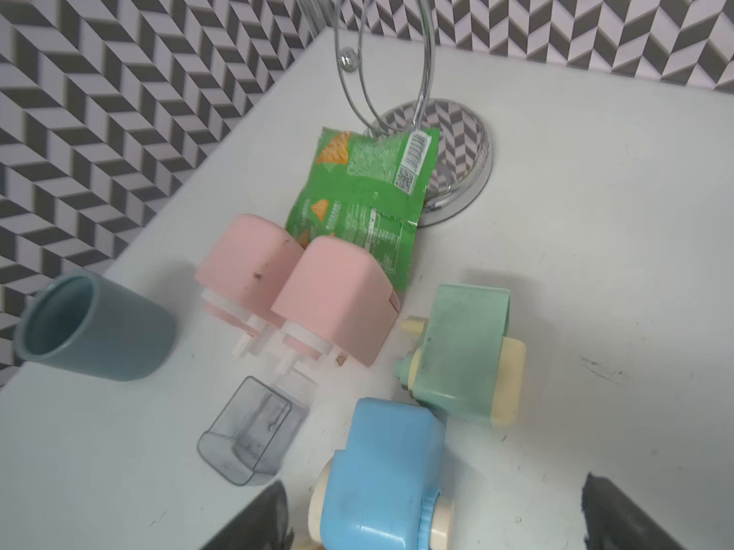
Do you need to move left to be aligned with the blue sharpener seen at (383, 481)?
Yes.
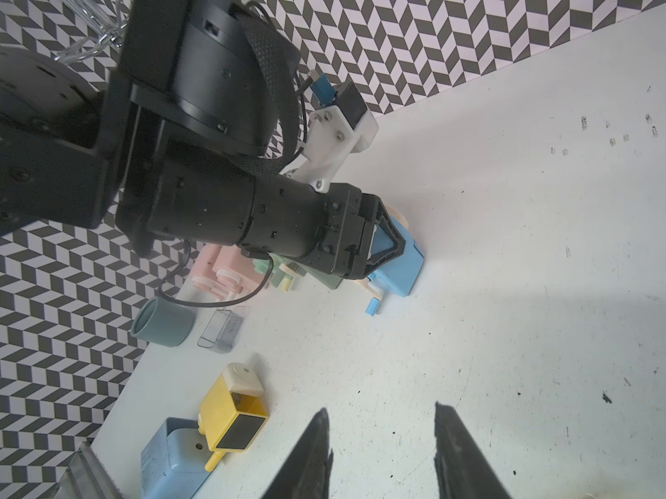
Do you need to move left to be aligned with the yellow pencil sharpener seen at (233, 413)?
Yes.
